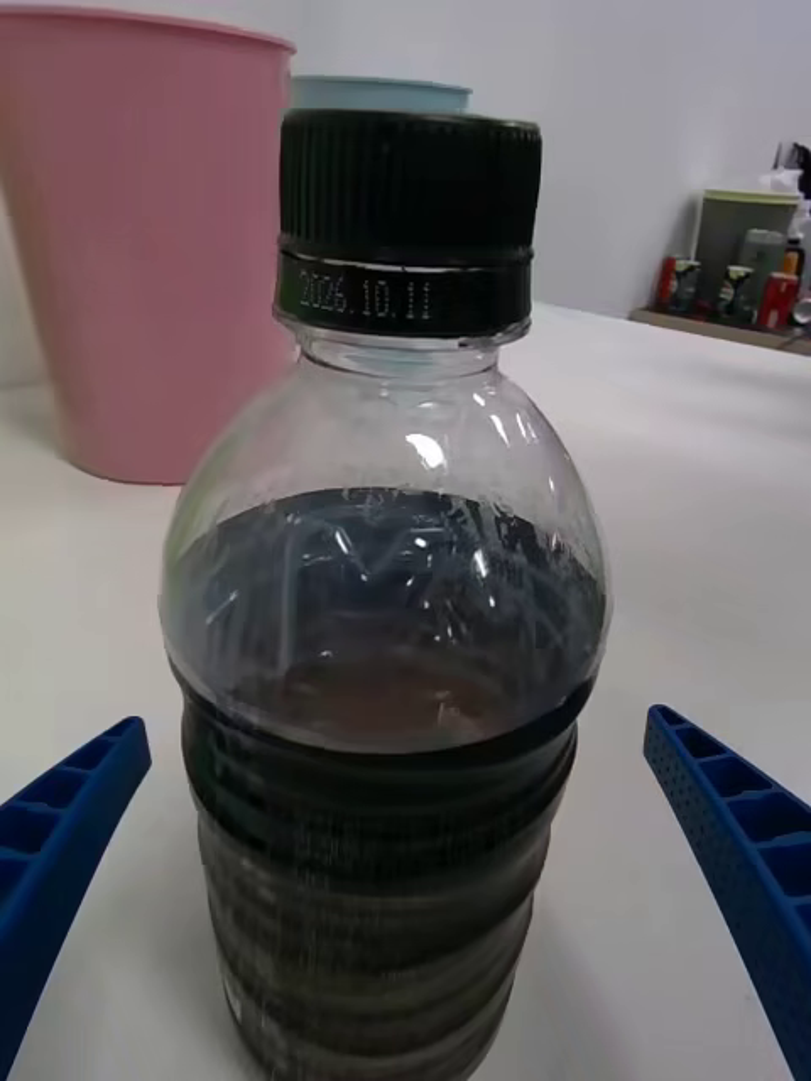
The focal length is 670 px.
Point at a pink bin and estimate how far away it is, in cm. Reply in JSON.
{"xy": [144, 237], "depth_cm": 32.8}
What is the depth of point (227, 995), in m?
0.148
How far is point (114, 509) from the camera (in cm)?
37.3
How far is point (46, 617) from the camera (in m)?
0.289
